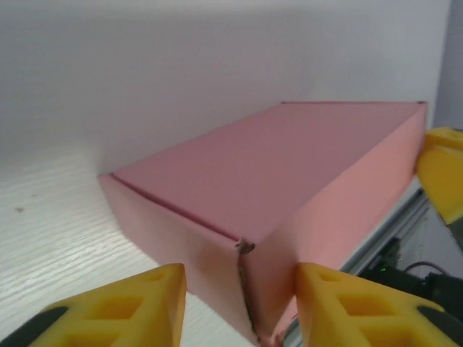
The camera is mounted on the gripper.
[INFO] the box at <289, 173> lateral side: Right
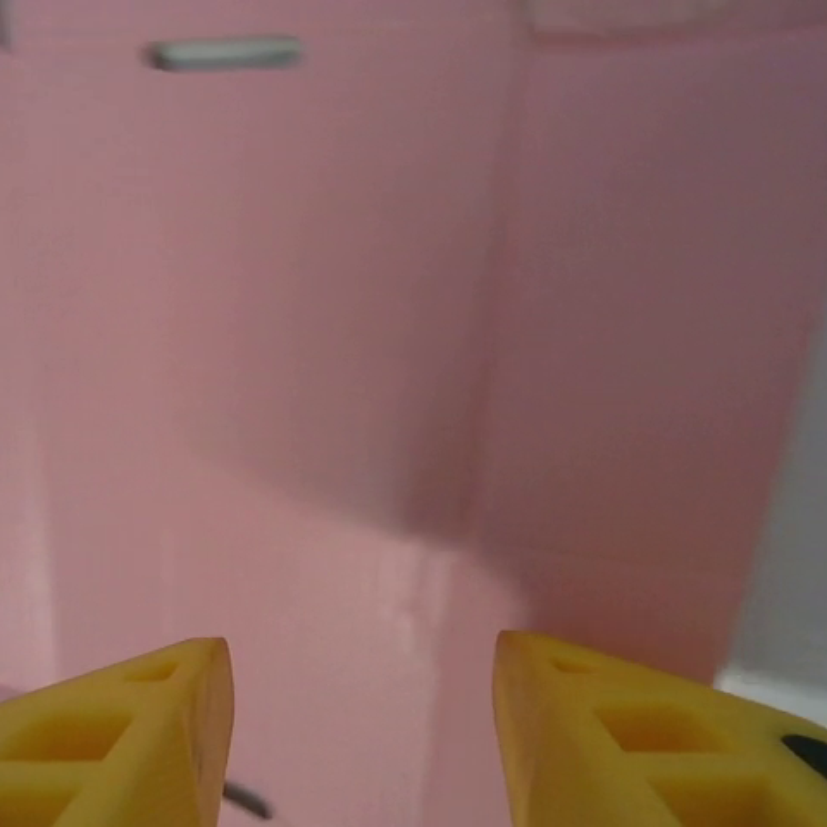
[INFO] the slit at <223, 54> lateral side: Left
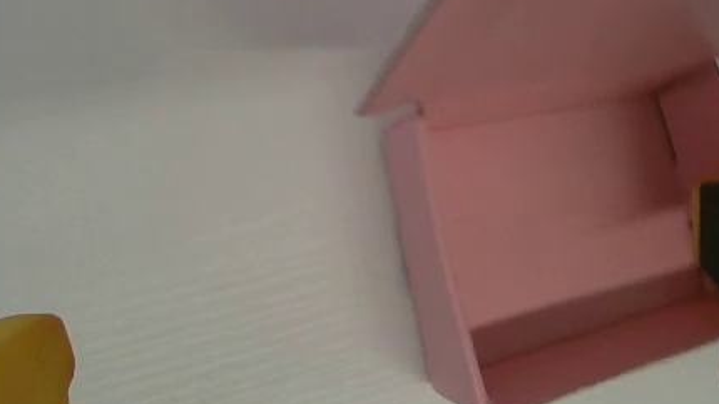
[INFO] the box at <564, 207> lateral side: Right
